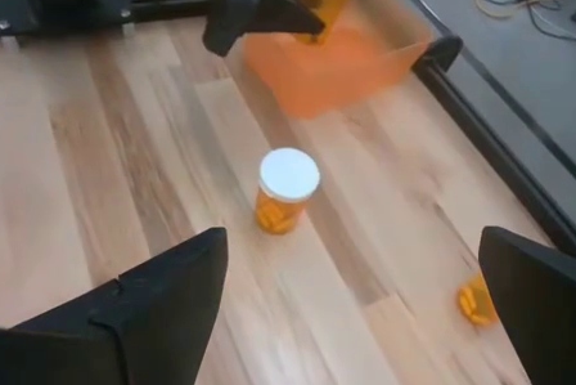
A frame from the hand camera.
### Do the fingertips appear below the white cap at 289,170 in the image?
yes

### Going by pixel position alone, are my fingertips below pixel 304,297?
no

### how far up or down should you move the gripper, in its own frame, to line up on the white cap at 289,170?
down by 5.4 cm

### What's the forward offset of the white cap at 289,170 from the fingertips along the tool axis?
19.7 cm

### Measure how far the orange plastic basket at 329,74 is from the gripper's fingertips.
30.6 cm

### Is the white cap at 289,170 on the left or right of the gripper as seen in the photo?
left

